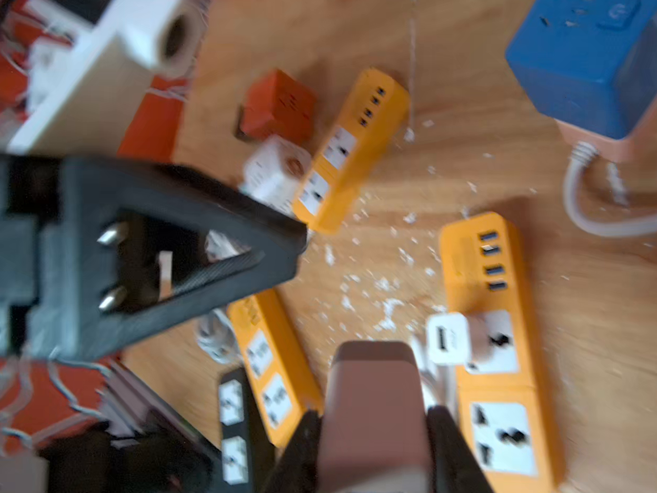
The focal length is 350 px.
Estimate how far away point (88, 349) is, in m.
0.133
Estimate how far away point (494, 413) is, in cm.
21.2
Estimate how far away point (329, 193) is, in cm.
34.7
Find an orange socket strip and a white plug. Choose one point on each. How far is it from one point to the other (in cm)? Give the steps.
Orange socket strip: pixel (507, 398), depth ≈ 20.9 cm
White plug: pixel (457, 339), depth ≈ 21.6 cm
Difference in the image plane ≈ 4.2 cm
Depth difference = 21.6 − 20.9 = 0.7 cm
Straight-line distance = √(difference in the image plane² + depth difference²) = √(4.2² + 0.7²) = 4.3 cm
